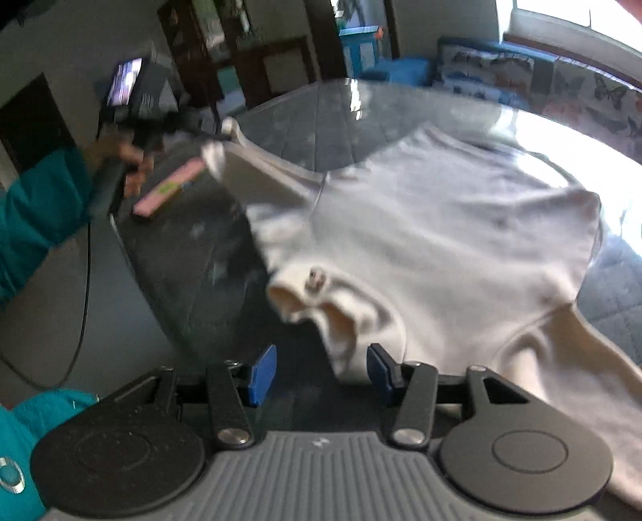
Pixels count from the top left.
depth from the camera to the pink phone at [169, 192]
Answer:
420 mm
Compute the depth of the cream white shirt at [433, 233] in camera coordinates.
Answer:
257 mm
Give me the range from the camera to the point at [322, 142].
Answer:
436 mm
